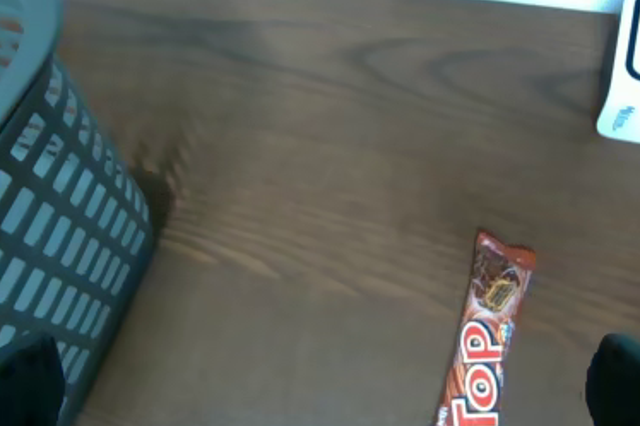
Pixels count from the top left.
1. The red Top candy bar seen at 488,356 within 72 centimetres of the fingers' ends?
yes
